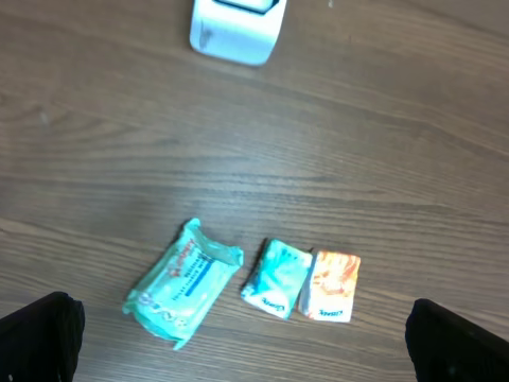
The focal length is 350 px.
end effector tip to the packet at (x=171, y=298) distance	27.2 cm.
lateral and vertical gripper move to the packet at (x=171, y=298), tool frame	7.1 cm to the left, 17.7 cm down.
